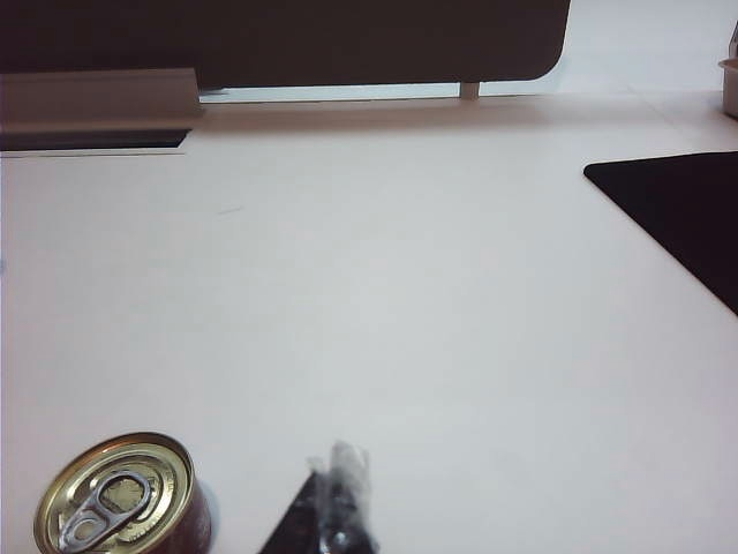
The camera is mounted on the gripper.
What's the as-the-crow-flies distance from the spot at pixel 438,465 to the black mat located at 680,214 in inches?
11.9 inches
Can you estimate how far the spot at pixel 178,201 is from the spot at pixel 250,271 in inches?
5.4 inches
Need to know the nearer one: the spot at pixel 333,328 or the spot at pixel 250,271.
the spot at pixel 333,328
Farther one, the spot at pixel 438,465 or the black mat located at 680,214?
the black mat located at 680,214
